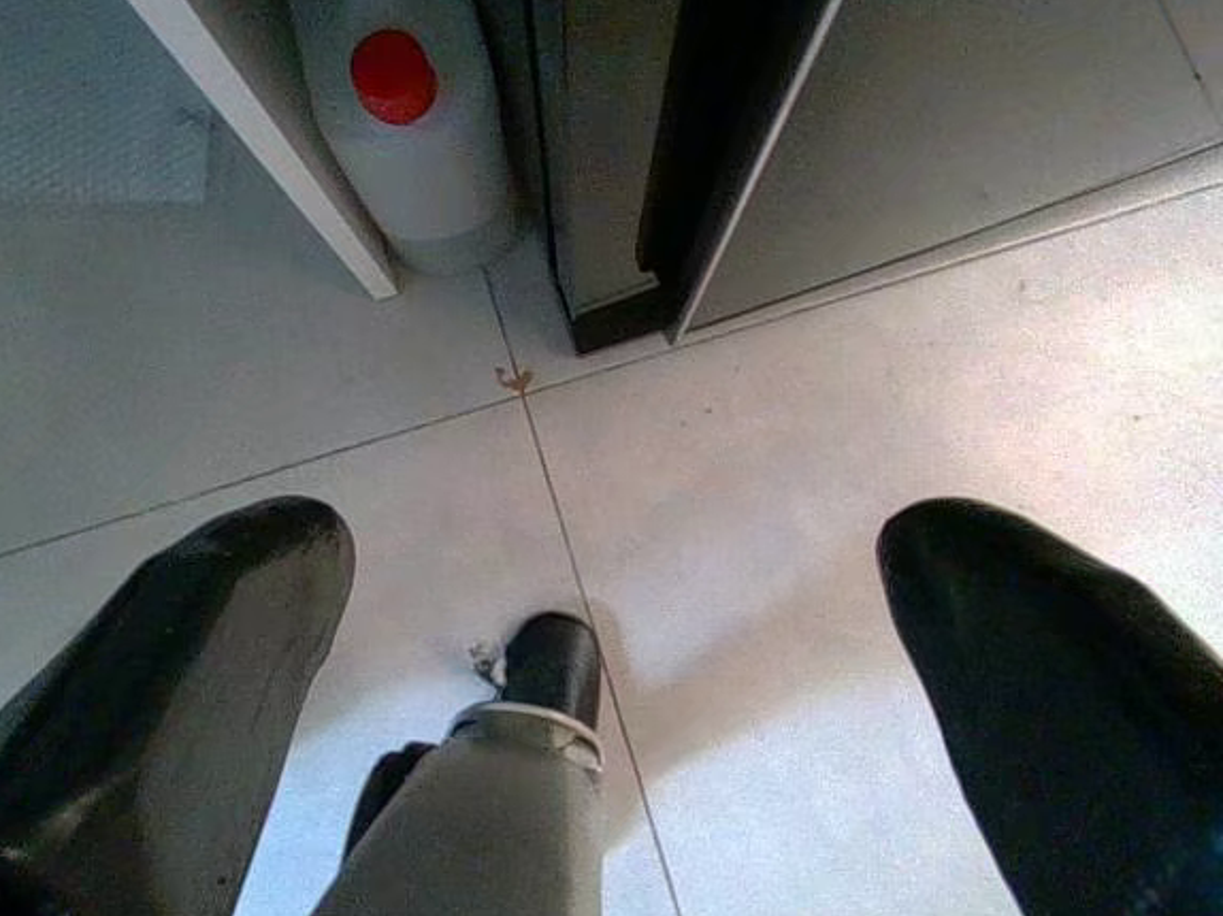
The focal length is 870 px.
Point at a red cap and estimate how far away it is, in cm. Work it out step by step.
Position in the image: (403, 103)
Edges: (371, 34), (414, 119)
Size in the image = sqrt((414 - 371)**2 + (119 - 34)**2) = 95 px
Physical size ~ 4.9 cm
Distance = focal length * physical size / size in the image = 870 * 4.9 / 95 = 44.9 cm
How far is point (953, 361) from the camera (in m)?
0.662
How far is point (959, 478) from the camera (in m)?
0.654
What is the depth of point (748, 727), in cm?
63.7
